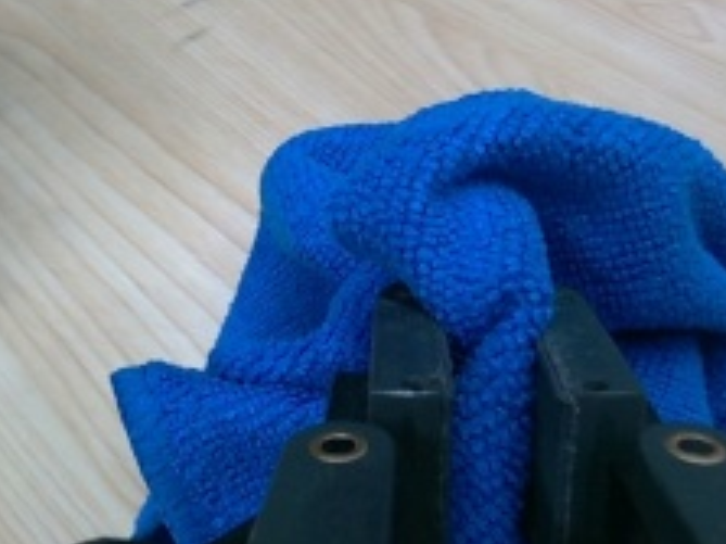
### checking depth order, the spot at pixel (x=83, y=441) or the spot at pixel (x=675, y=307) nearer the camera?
the spot at pixel (x=675, y=307)

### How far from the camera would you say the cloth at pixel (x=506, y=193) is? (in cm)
10 cm

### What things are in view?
A blue cloth, dark gripper fingers and a light wood-grain surface are in view.

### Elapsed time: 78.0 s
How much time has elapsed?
78.0 s

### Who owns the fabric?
The photo can't tell who owns it.

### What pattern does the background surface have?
Wood grain

